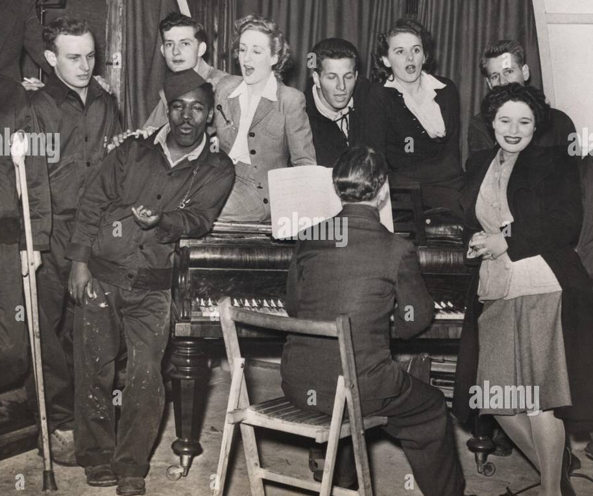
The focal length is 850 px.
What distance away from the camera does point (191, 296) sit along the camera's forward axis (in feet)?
13.1

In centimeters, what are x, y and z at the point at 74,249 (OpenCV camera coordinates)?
(-107, 1, 412)

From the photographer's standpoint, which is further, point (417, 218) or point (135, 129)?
point (135, 129)

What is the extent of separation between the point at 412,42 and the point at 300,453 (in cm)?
248

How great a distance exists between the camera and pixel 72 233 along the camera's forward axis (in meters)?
4.32

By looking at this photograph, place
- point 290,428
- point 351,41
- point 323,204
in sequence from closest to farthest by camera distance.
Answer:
point 290,428 → point 323,204 → point 351,41

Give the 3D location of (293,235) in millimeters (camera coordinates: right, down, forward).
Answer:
(-14, -62, 4037)

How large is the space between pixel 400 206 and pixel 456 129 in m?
1.35

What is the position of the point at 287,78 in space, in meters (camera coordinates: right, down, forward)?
(-0.07, -1.41, 7.08)

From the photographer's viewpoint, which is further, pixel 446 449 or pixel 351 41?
pixel 351 41

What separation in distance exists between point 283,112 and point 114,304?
1.44 metres

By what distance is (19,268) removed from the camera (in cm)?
423

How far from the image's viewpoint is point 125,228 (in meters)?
4.06

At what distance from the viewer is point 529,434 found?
3.78 metres

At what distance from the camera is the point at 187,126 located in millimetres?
4051

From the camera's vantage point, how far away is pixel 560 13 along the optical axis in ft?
14.8

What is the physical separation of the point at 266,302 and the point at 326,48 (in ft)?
5.13

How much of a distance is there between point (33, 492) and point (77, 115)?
1897 mm

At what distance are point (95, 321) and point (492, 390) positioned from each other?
6.23 ft

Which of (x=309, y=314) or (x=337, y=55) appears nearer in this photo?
(x=309, y=314)

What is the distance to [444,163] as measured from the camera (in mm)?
5062

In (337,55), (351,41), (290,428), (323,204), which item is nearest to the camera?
(290,428)

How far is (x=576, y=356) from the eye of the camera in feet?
12.0
